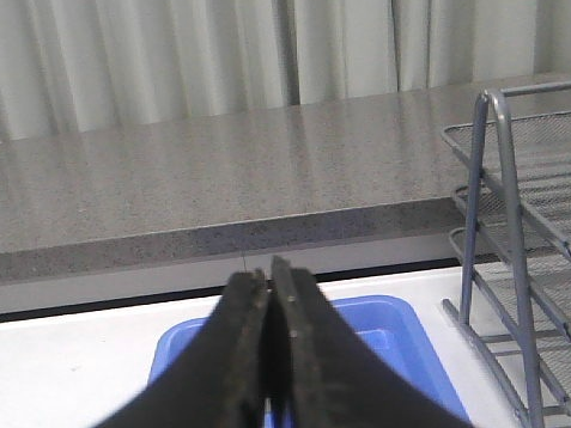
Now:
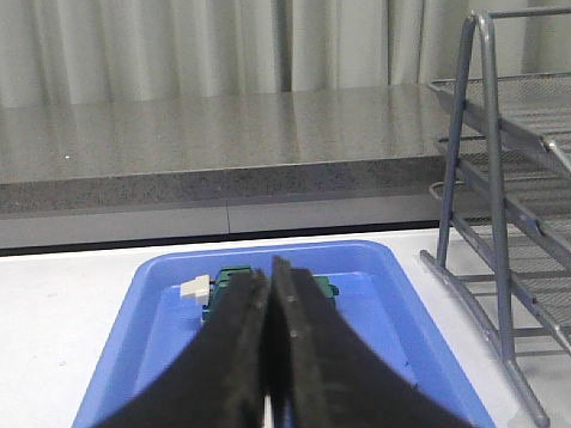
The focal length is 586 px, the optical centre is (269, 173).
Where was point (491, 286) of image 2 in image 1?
[515, 346]
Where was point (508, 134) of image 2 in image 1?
[529, 224]
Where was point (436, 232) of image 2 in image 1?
[458, 276]
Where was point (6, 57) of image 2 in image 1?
[11, 90]
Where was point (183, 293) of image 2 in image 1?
hidden
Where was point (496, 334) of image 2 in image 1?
[524, 413]
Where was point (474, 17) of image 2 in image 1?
[487, 96]
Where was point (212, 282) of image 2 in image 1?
hidden
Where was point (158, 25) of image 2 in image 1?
[161, 47]
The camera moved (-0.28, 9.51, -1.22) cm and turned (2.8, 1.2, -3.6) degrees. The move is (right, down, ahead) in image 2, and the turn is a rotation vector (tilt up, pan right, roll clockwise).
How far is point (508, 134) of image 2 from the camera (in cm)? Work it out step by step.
In image 1: (529, 224)
Lens distortion: small
Corrected for the turn = (529, 224) rotated by (-2.8, -1.2, 3.6) degrees = (511, 268)
Shift in y = 268 - 134 = 134 px
Pixels from centre = 268 - 173 = 95 px
Depth = (focal length * move down - pixels from centre * move ahead) / shift = (586 * 9.51 - 95 * (-1.22)) / 134 = (5572.86 - (-115.9)) / 134 = 5688.76 / 134 = 42.5 cm
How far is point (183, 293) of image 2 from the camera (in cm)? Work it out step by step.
In image 1: hidden, so can't triangulate
Depth by eye ≈ 52.5 cm
